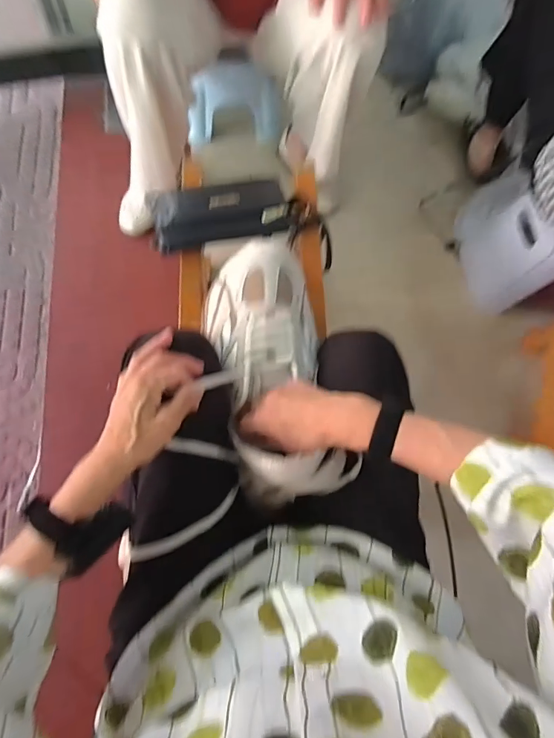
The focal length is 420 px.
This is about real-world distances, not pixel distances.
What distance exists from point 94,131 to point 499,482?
4.028 feet

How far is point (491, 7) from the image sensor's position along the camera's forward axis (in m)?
1.195

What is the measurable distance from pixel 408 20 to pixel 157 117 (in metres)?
0.876

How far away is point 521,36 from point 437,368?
2.321ft

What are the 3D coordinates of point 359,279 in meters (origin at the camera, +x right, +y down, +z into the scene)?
(0.227, -0.247, 1.153)

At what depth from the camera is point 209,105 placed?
1.026 metres

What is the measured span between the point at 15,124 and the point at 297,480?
1.254 m

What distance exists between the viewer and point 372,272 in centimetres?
114.0

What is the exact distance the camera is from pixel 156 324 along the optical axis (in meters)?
1.003

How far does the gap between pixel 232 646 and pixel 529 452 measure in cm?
29.9

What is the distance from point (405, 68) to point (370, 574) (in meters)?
1.344

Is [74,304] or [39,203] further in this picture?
[39,203]

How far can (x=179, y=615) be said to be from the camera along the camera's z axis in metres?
0.410

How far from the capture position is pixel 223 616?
37.2 centimetres

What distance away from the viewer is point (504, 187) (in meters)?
1.044

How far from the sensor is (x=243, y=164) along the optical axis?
1166 mm

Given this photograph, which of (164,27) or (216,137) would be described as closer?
(164,27)

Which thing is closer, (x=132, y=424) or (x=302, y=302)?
(x=132, y=424)

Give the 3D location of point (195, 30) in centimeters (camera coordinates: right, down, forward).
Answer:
(-14.6, -60.7, 74.7)

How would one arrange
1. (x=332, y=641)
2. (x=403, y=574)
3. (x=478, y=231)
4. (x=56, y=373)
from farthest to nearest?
(x=478, y=231), (x=56, y=373), (x=403, y=574), (x=332, y=641)

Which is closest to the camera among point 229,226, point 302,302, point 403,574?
point 403,574

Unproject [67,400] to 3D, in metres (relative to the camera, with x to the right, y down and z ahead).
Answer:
(-0.444, 0.067, 0.884)

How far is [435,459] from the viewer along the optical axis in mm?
369
